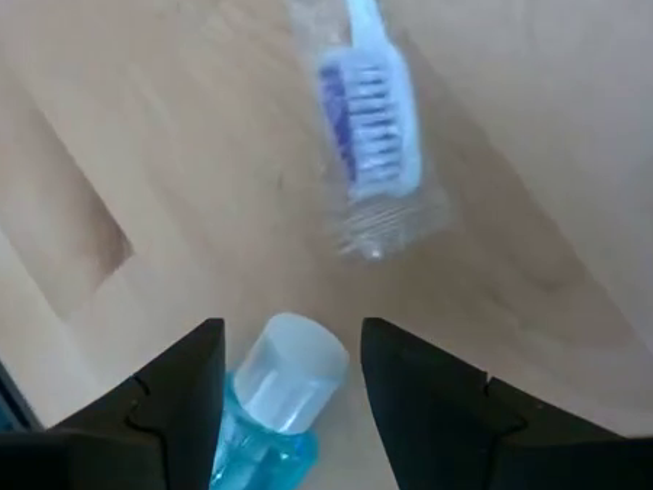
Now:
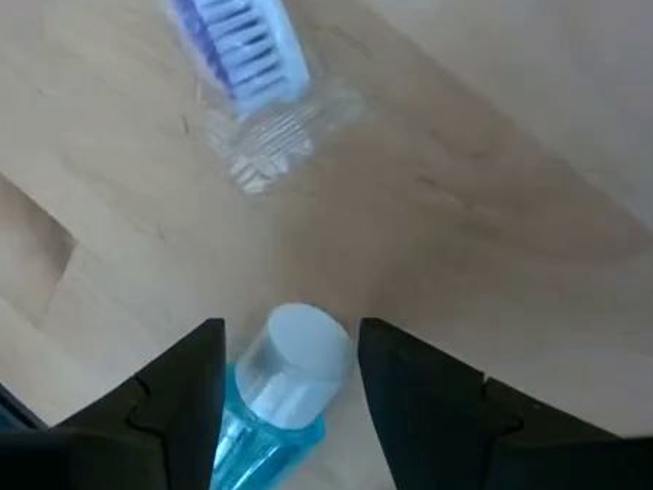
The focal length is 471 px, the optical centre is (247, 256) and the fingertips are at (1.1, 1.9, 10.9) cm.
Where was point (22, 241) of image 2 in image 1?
[77, 238]
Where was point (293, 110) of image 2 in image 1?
[398, 205]
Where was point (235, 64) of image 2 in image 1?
[363, 153]
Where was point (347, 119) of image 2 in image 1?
[440, 224]
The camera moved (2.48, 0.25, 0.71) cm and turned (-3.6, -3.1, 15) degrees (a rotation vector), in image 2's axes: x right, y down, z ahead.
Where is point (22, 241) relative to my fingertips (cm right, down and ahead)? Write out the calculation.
Same point in image 1: (77, 238)
Lens distortion: small
Without the rotation = (77, 238) rotated by (3.6, 3.1, -15) degrees = (102, 250)
Disparity in x = 102 − 22 = 80 px
Pixels from centre = 102 − 247 = -145 px
Depth = (focal length × move right − pixels from centre × move ahead) / disparity = (471 × 2.48 − (-145) × 0.71) / 80 = (1168.08 − (-102.95)) / 80 = 1271.03 / 80 = 15.9 cm
Right of the camera = (x − centre x) × depth / focal length = (22 − 247) × 15.9 / 471 = -7.6 cm
Down from the camera = (y − centre y) × depth / focal length = (241 − 256) × 15.9 / 471 = -0.5 cm
Offset = (right, down, depth) − fingertips = (-7.6, -0.5, 15.9) − (1.1, 1.9, 10.9) = (-8.7, -2.4, 5.0) cm
Between the fingers? no
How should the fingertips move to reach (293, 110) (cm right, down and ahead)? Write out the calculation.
Same point in image 1: (398, 205)
Lens distortion: small
Without the rotation = (398, 205) rotated by (3.6, 3.1, -15) degrees = (405, 132)
Disparity in x = 405 − 293 = 112 px
Pixels from centre = 405 − 247 = 158 px
Depth = (focal length × move right − pixels from centre × move ahead) / disparity = (471 × 2.48 − 158 × 0.71) / 112 = (1168.08 − 112.18) / 112 = 1055.9 / 112 = 9.4 cm
Right of the camera = (x − centre x) × depth / focal length = (293 − 247) × 9.4 / 471 = 0.9 cm
Down from the camera = (y − centre y) × depth / focal length = (110 − 256) × 9.4 / 471 = -2.9 cm
Offset = (right, down, depth) − fingertips = (0.9, -2.9, 9.4) − (1.1, 1.9, 10.9) = (-0.2, -4.8, -1.5) cm
Between the fingers? no
